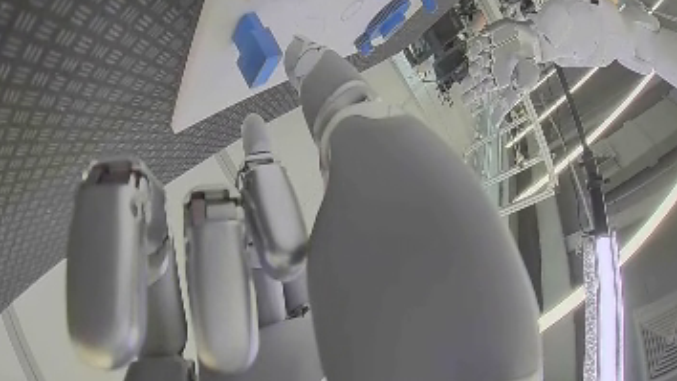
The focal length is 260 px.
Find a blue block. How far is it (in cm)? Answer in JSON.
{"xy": [261, 52], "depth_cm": 12.0}
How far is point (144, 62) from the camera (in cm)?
10.1
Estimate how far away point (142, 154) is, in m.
0.165
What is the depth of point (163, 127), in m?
0.163
